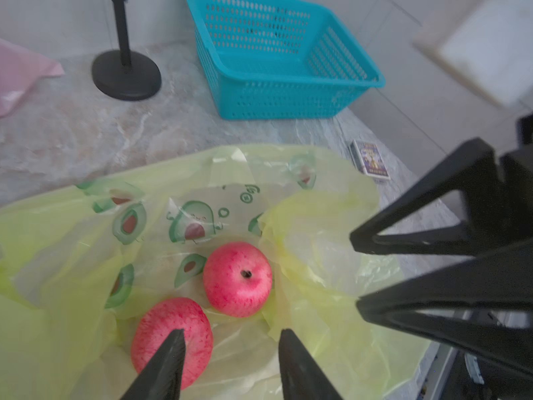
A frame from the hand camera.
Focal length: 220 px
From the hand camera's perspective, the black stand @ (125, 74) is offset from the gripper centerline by 10.7 centimeters up.
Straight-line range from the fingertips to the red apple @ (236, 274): 12.2 centimeters.
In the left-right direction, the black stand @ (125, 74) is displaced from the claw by 18.4 centimeters left.
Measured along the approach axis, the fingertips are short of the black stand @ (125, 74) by 37.3 centimeters.
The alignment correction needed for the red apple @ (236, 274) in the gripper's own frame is 0.2 centimeters right and 6.3 centimeters down.
